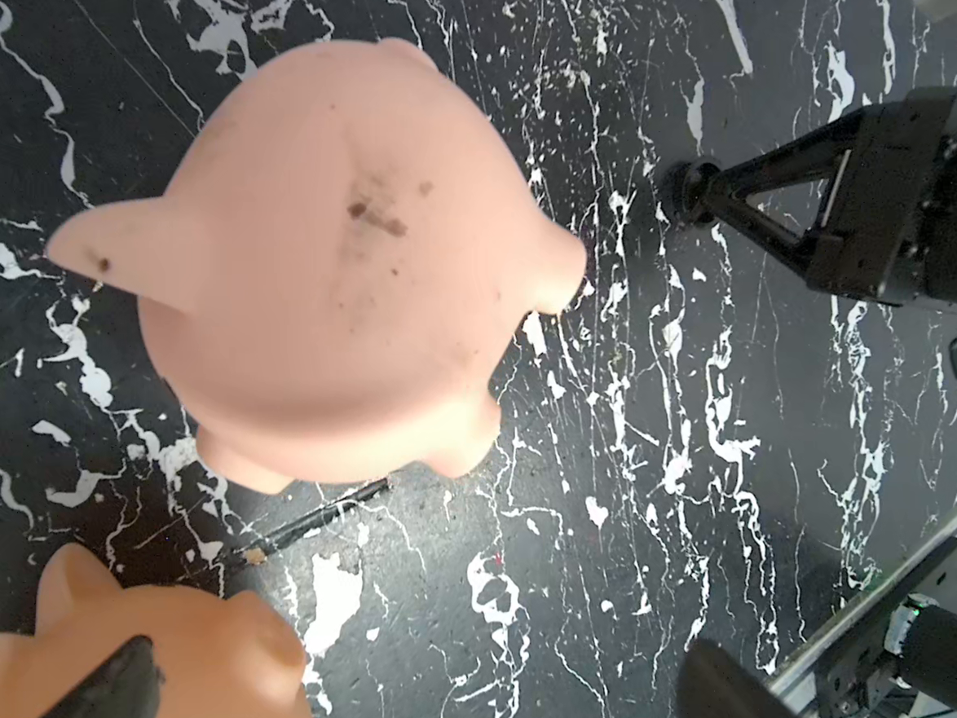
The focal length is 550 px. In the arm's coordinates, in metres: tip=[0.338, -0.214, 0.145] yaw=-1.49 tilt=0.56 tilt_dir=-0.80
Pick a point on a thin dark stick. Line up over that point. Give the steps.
Thin dark stick: at (310, 517)
Spot straight below the gripper: (273, 461)
Offset right in the picture ≈ 0.014 m
Offset up in the picture ≈ -0.023 m
Picture right, in the arm's axes = (cos(yaw), sin(yaw)) = (cos(-1.49), sin(-1.49)) = (0.081, -0.997)
Picture up, in the arm's axes = (-sin(yaw), cos(yaw)) = (0.997, 0.081)
Move = offset right · picture right + offset up · picture up = 0.014 · (0.081, -0.997) + (-0.023) · (0.997, 0.081) = (-0.022, -0.016) m
Goal = tip + move = (0.338, -0.214) + (-0.022, -0.016) = (0.316, -0.230) m
Length of the move = √((-0.022)² + (-0.016)²) = 0.027 m
Lined up before moving (within 0.02 m)? 0.027 ≥ 0.02, so no
